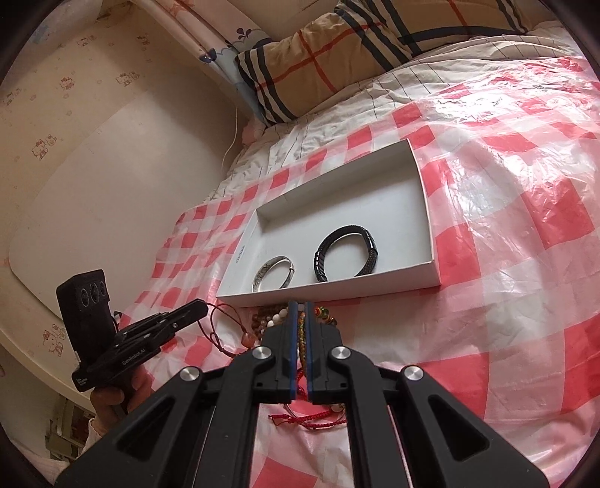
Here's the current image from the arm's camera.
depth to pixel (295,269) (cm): 29.4
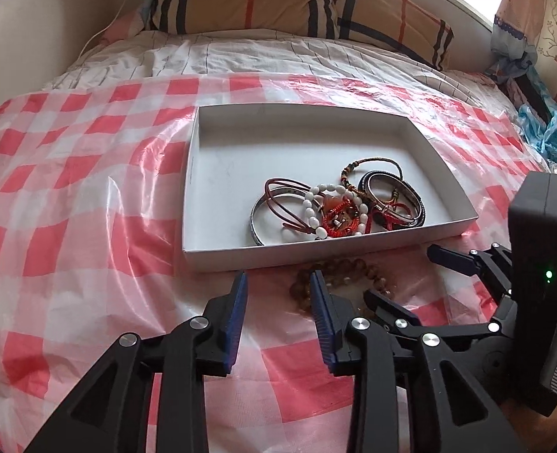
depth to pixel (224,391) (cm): 11.5
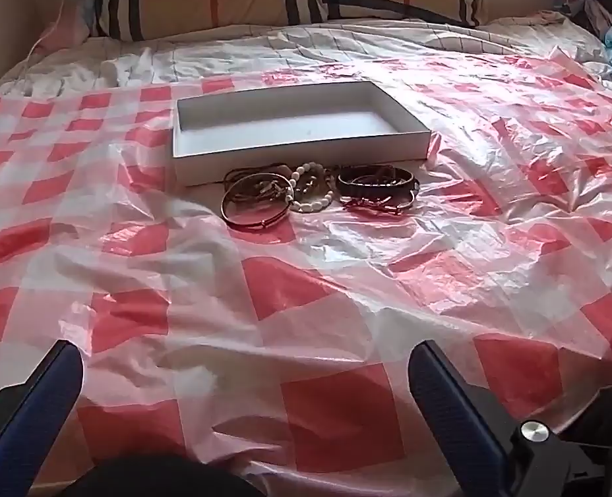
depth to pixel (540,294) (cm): 26.0
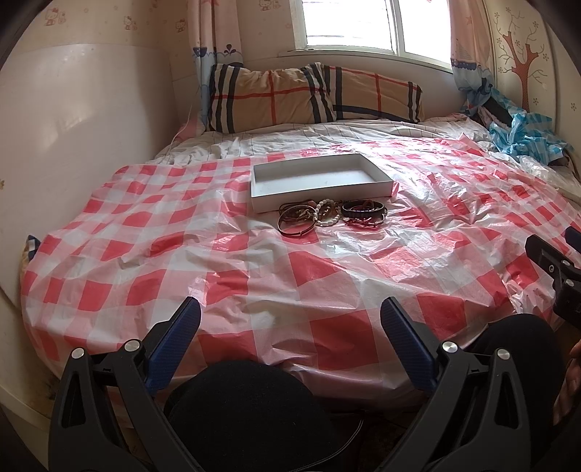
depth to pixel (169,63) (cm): 91.4
